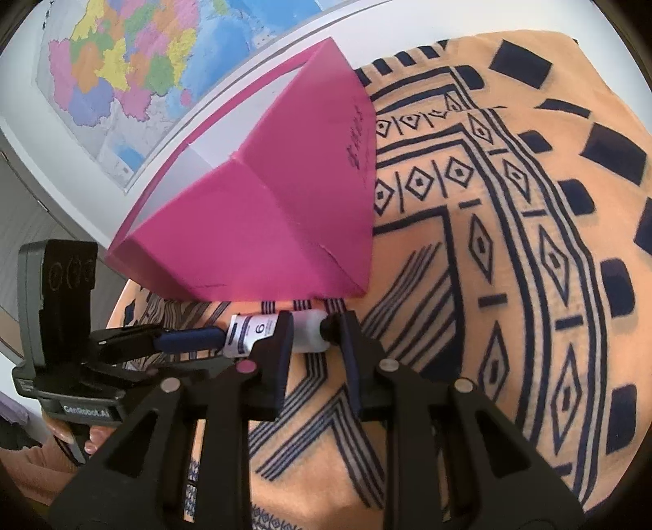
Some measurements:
Q: How far away does the spot at pixel (x=480, y=182) sit from the point where this was shot, in m? Roughly is fine.
A: approx. 0.14 m
Q: The spot at pixel (x=427, y=273) or the spot at pixel (x=191, y=261), farther from camera?
A: the spot at pixel (x=191, y=261)
Q: how far the spot at pixel (x=137, y=96) from the spot at pixel (x=514, y=340)
Report lengths in m. Roughly is fine.
A: approx. 0.63 m
